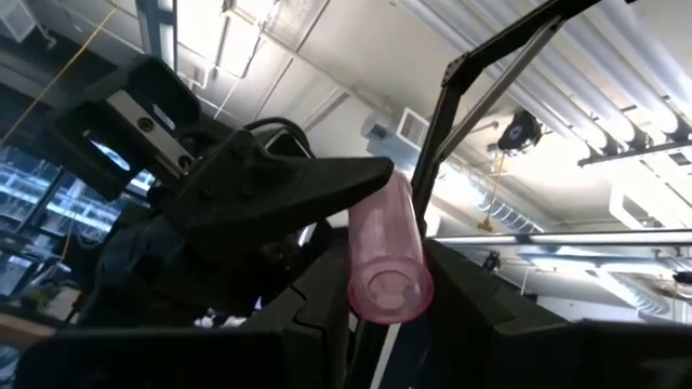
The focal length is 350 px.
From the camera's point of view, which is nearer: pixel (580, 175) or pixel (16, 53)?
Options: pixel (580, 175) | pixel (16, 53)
pixel (580, 175)
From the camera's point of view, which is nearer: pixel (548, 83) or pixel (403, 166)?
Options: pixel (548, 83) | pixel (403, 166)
pixel (548, 83)
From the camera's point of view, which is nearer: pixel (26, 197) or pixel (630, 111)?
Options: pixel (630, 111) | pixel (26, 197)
pixel (630, 111)
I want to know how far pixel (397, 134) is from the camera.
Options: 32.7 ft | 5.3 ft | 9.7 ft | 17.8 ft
9.7 ft
